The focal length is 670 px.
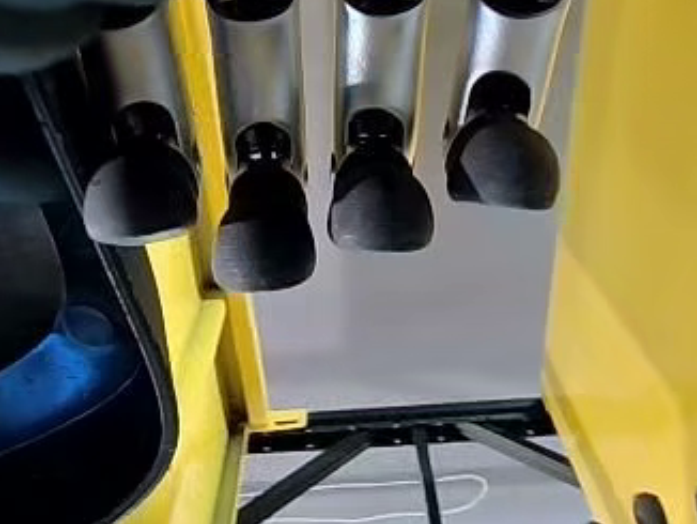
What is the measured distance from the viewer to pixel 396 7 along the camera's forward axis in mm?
118

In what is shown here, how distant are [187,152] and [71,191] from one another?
0.020m

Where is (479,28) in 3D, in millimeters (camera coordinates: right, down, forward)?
(24, -42, 122)

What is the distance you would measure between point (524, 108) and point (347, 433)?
84.1 centimetres

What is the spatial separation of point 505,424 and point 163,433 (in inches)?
30.49

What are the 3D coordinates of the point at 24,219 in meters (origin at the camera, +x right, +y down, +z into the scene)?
(-0.110, -0.015, 0.227)

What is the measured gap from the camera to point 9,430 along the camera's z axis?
0.251 meters

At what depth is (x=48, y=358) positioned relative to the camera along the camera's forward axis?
0.826ft

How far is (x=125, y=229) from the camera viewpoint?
0.110 meters

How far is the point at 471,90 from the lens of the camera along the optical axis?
0.428ft

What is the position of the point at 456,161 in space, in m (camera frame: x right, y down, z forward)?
(0.021, -0.020, 0.130)

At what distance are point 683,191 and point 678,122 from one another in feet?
0.149

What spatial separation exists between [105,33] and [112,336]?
0.539 ft

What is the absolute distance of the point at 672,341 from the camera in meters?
0.480

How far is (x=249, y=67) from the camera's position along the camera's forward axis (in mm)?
121

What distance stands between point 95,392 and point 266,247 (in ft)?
0.509

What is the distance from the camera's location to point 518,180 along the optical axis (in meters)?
0.124

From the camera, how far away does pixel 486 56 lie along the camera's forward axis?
0.125 meters
